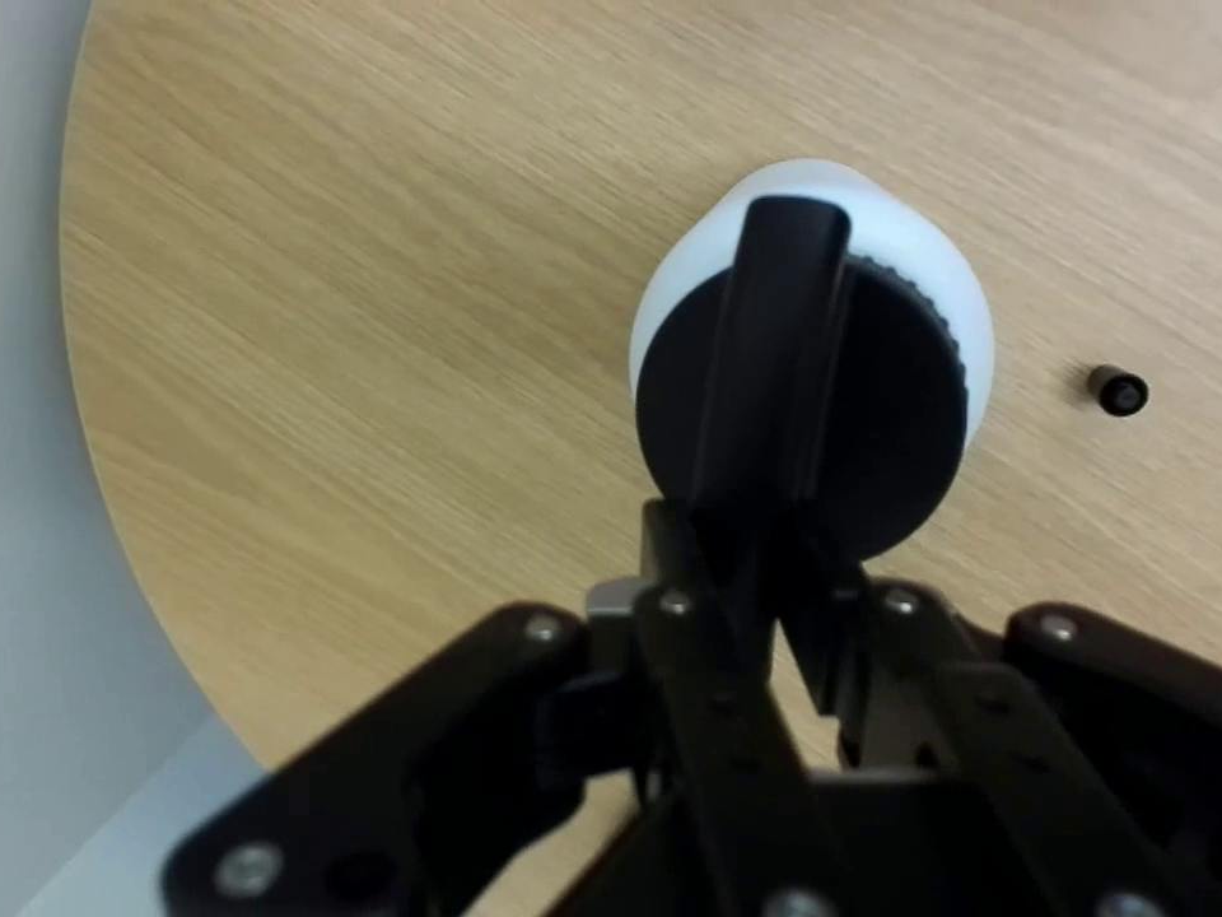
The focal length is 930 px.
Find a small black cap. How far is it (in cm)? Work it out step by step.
Position in the image: (1118, 391)
Edges: (1086, 378), (1144, 404)
Apparent span = sqrt((1144 - 1086)**2 + (404 - 378)**2) = 64 px
Physical span ~ 2.5 cm
Distance = focal length * physical span / apparent span = 930 * 2.5 / 64 = 36.3 cm
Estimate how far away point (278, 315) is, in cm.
47.7
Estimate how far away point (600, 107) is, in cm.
40.8
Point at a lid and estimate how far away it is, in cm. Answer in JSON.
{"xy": [891, 408], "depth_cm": 19.4}
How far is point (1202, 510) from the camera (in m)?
0.408
